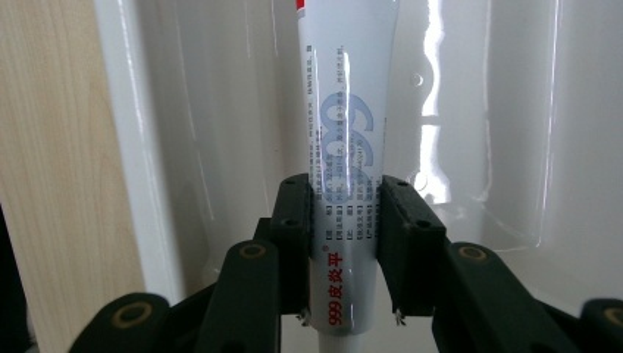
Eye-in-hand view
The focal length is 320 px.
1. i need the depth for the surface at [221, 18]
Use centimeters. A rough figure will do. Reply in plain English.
The range from the camera to the surface at [221, 18] is 17 centimeters.
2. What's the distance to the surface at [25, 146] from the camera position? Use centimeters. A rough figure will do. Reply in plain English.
The estimated depth of the surface at [25, 146] from the camera is 19 centimeters.
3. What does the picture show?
A black gripper holds a white tube with red and blue printing over a glossy white container, with a light wood-look surface at the left.
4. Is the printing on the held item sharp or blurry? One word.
Sharp
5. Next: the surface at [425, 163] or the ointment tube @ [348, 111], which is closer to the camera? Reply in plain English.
The nearer to the camera, of the surface at [425, 163] and the ointment tube @ [348, 111], is the ointment tube @ [348, 111].
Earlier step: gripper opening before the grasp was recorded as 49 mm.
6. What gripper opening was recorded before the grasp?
49 mm
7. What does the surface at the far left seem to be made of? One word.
Wood
